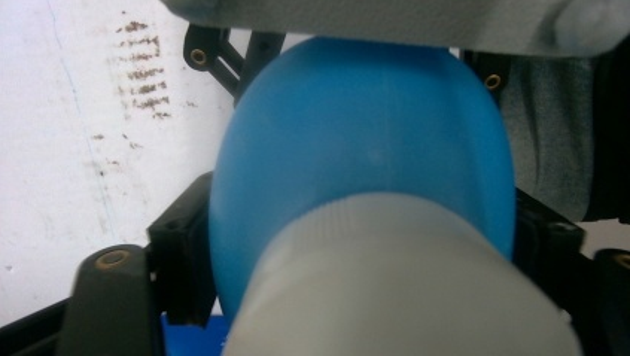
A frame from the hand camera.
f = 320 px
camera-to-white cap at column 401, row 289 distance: 5 centimetres
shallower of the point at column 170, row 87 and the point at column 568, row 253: the point at column 568, row 253
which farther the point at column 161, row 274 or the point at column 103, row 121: the point at column 103, row 121
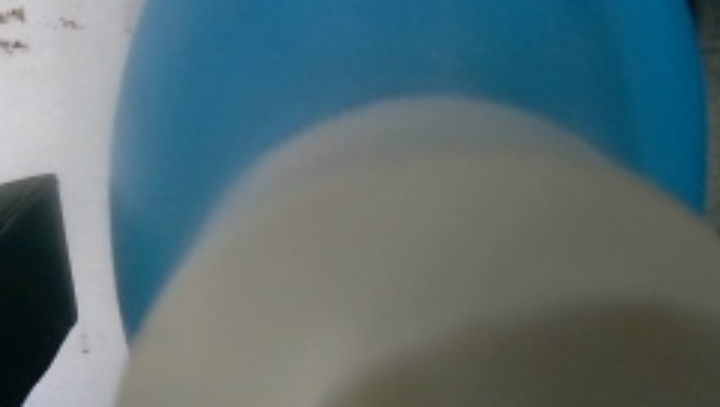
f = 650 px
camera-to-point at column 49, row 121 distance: 25 centimetres
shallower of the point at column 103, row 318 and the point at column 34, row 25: the point at column 34, row 25
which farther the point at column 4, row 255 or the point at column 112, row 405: the point at column 112, row 405
